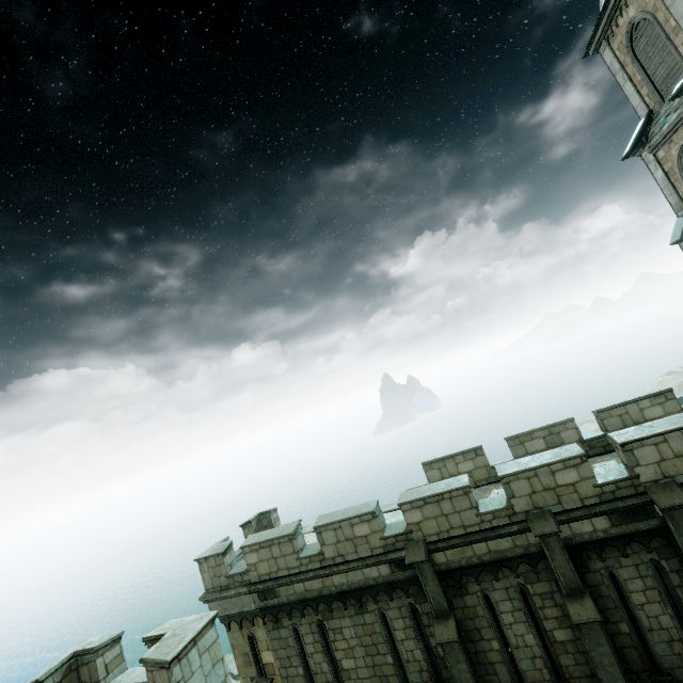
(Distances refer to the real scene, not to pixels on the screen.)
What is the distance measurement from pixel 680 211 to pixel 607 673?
18.5 m

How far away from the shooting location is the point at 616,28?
1585 cm

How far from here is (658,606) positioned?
8.36 m

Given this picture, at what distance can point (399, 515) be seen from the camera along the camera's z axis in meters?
12.9

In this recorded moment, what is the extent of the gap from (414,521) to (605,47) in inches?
935

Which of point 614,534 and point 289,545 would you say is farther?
point 289,545

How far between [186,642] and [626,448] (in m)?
10.6

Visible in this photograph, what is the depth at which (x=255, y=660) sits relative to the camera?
11.9 m

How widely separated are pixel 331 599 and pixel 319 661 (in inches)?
82.6

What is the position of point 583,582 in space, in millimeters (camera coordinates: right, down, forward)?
(6232, 6205, 8805)

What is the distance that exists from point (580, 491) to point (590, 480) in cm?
38

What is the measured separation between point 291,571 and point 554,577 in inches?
306

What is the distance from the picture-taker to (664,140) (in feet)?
48.9

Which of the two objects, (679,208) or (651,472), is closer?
(651,472)

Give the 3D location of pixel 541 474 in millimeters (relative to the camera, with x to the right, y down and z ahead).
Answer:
(5342, 3547, 9117)

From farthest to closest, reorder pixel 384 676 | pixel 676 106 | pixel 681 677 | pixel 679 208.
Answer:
pixel 679 208 → pixel 676 106 → pixel 384 676 → pixel 681 677

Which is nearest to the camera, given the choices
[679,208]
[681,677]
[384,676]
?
[681,677]

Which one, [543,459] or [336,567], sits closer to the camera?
[543,459]

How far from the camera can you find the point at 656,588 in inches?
330

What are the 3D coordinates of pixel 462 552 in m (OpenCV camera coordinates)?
(3.42, 5.96, 9.66)

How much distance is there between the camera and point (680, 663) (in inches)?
322

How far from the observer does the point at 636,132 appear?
53.4 feet

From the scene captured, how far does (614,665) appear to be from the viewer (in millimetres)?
8133
